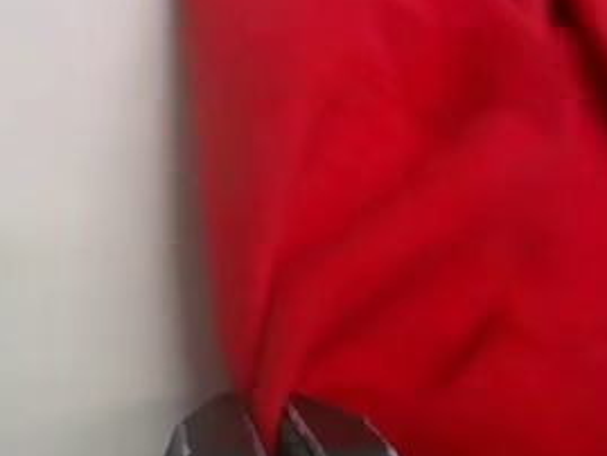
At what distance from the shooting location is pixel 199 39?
5.60 inches

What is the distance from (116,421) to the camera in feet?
0.320

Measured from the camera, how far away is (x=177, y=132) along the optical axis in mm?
141

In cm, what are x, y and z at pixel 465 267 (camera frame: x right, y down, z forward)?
(2.1, 0.6, 12.4)

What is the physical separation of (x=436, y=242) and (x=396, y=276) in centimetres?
1.1

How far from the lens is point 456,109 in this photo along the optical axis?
0.161 metres

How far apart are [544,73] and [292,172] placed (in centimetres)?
8.9

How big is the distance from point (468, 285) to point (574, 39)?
111 millimetres

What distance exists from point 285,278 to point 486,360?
0.094 ft

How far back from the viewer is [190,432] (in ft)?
0.250

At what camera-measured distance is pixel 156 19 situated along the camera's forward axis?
0.535 feet

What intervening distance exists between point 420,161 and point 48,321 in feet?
0.205

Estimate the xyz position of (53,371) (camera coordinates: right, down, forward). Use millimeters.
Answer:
(-28, 16, 98)

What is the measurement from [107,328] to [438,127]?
7.1 cm

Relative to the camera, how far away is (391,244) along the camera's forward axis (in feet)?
0.379

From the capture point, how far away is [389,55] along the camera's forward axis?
0.157 metres

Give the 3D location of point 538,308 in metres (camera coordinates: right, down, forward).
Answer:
(0.032, 0.011, 0.129)

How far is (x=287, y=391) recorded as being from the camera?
0.296ft
